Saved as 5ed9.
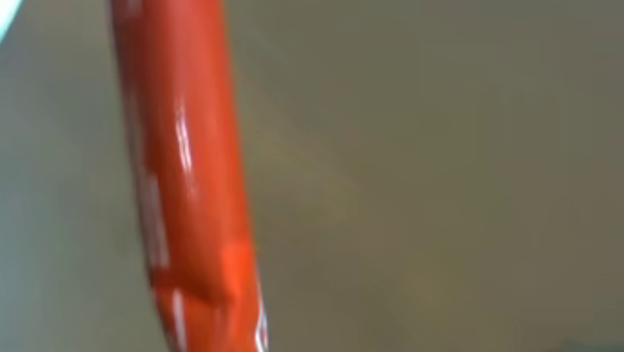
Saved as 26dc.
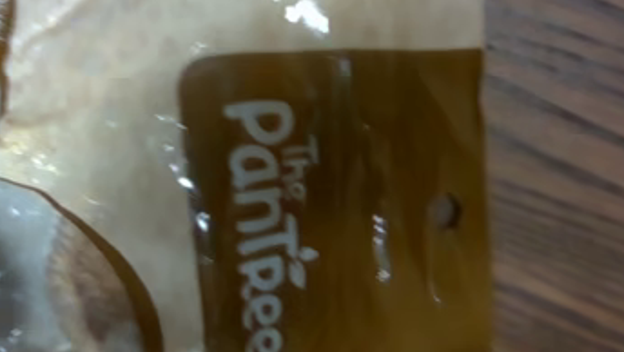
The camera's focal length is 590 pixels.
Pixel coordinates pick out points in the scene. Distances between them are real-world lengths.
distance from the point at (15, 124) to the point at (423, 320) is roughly 99mm
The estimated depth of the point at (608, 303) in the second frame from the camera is 136mm.
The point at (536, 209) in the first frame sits 518mm from the camera.
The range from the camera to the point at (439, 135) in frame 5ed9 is 465mm.
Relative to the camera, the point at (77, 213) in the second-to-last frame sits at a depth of 303mm.
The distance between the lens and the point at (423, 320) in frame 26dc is 134mm.
